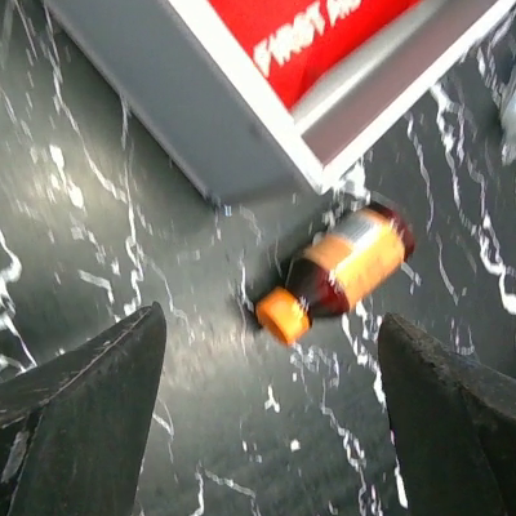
Which way is the bottle at <337, 271> from the fingertips, left or right, and how far in cm?
Answer:
3.6 to the right
How far should the hand move laterally to line up with the red pouch in cm?
Answer:
1.4 to the right
In this picture, how far from the camera is the bottle at <337, 271> in cm? Just the number.
Answer:
27.9
Depth reading at the red pouch in cm? Just the number.
Answer:
27.4
